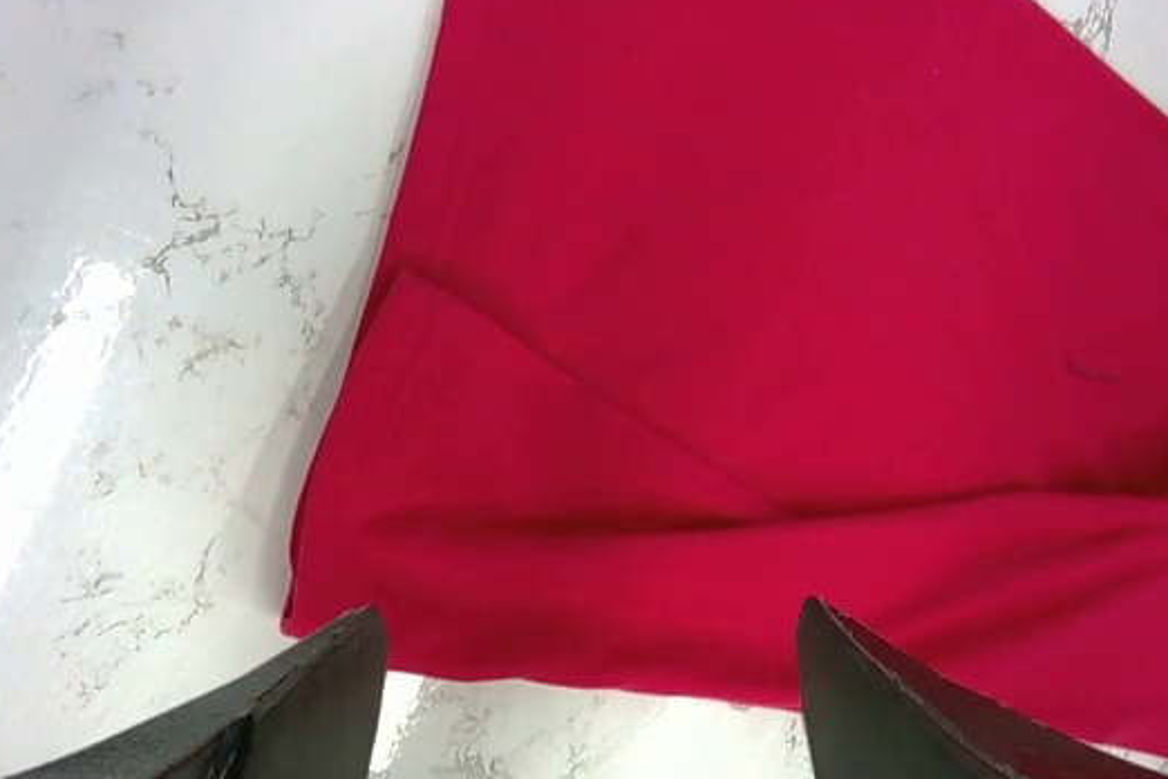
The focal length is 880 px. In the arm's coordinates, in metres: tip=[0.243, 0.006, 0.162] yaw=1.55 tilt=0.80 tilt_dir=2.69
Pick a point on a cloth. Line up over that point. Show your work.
Cloth: at (790, 287)
Where the gripper would land: (410, 501)
Offset right in the image ~ 0.146 m
Offset up in the image ~ 0.072 m
Image right, in the arm's axes = (cos(yaw), sin(yaw)) = (cos(1.55), sin(1.55)) = (0.021, 1.000)
Image up, in the arm's axes = (-sin(yaw), cos(yaw)) = (-1.000, 0.021)
Move = offset right * image right + offset up * image up = 0.146 * (0.021, 1.000) + 0.072 * (-1.000, 0.021) = (-0.069, 0.148) m
Target = tip + move = (0.243, 0.006) + (-0.069, 0.148) = (0.174, 0.154) m
Length of the move = sqrt((-0.069)**2 + 0.148**2) = 0.163 m
Lined up before moving (within 0.02 m)? 0.163 >= 0.02, so no
